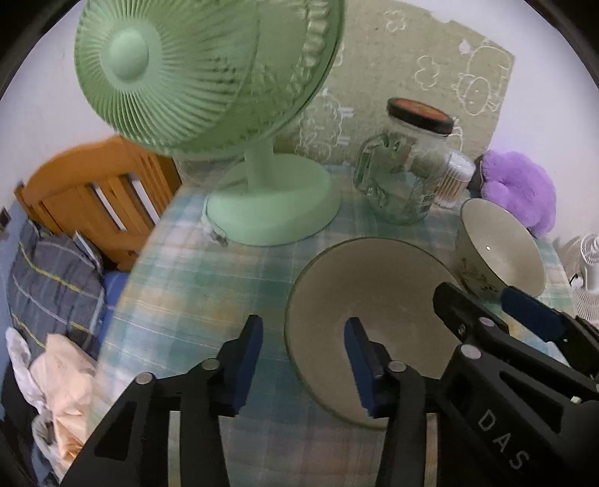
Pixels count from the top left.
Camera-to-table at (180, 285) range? about 0.212 meters
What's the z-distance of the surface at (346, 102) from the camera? about 0.259 meters
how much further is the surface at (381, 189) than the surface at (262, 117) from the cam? about 0.113 meters
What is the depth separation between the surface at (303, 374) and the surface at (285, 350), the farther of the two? about 0.071 meters
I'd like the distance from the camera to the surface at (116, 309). about 0.191 meters
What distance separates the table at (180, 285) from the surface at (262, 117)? about 0.178 meters
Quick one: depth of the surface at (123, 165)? about 0.311 meters
